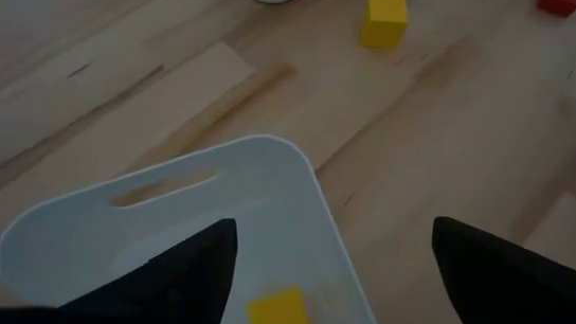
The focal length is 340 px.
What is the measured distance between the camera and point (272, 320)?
18.4cm

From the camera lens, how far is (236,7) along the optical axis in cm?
30.0

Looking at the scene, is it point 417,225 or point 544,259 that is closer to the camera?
point 544,259

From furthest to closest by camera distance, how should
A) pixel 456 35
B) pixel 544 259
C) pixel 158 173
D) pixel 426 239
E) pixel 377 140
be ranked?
pixel 456 35 > pixel 377 140 > pixel 426 239 > pixel 158 173 > pixel 544 259

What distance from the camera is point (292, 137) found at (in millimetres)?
257

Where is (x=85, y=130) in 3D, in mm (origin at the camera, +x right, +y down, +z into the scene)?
(-146, -22, 255)

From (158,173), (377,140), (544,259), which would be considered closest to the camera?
(544,259)

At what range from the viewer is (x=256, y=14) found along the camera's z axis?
29.8cm

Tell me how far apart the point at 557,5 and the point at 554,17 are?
1.0cm

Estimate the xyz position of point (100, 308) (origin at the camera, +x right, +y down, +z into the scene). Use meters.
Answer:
(-0.027, 0.021, 0.049)

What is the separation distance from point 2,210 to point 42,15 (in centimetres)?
16.3

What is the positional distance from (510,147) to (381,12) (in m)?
0.146

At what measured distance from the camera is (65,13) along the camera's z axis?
294mm

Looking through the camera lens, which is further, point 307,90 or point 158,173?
point 307,90

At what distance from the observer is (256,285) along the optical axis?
218 millimetres

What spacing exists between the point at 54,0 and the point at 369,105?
10.82 inches

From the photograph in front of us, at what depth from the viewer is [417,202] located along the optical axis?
0.240 m

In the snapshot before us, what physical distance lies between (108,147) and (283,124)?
0.126m

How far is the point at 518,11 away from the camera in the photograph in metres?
0.306

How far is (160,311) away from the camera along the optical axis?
0.062m

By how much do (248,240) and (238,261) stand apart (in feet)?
0.046

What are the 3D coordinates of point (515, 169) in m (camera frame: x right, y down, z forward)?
(0.173, 0.006, 0.250)

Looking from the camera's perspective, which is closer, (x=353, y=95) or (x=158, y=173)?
(x=158, y=173)
